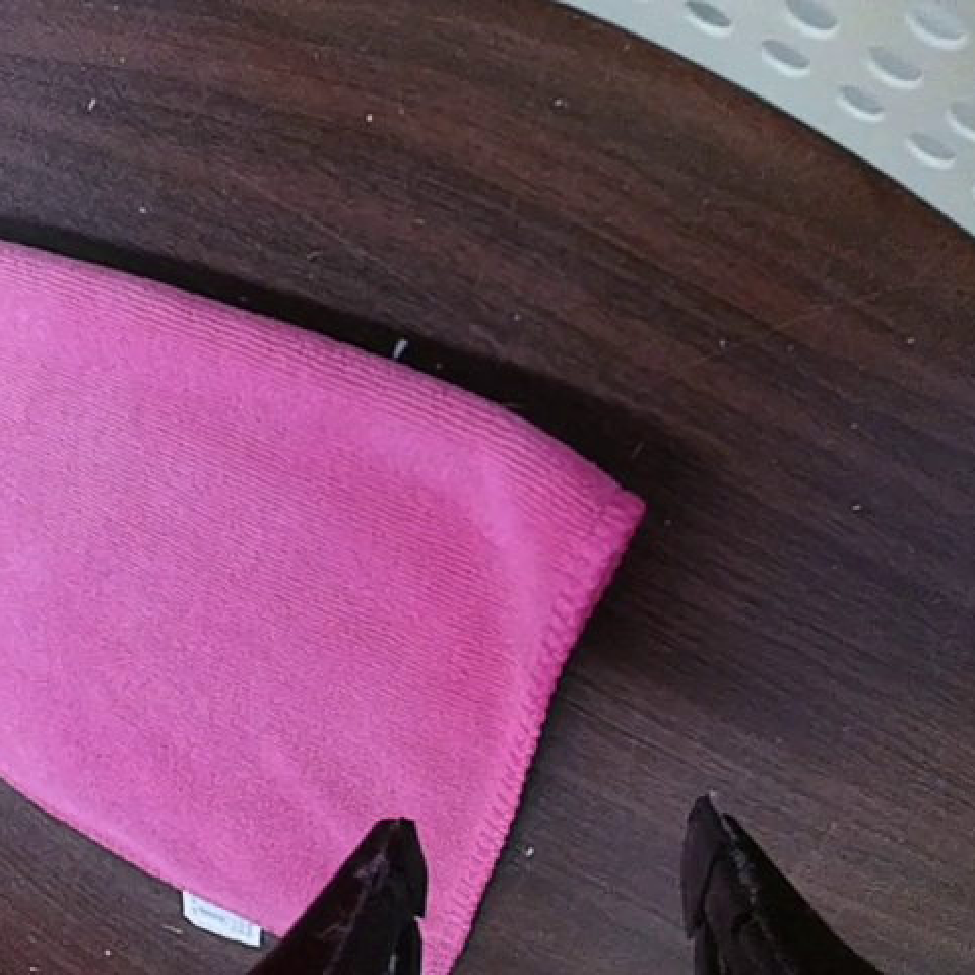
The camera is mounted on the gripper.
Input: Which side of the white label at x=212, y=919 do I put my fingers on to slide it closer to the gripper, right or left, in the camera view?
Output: Left
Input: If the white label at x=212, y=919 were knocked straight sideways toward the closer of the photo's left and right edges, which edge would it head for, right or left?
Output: Left
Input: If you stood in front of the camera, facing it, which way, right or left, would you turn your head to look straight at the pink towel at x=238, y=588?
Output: Right
